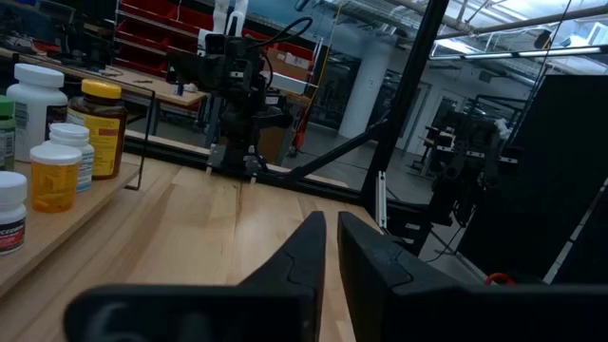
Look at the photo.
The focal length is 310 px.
axial distance tip to the small white bottle at pixel (68, 134): 10.4in
the small white bottle at pixel (68, 134) left or right of hand: left
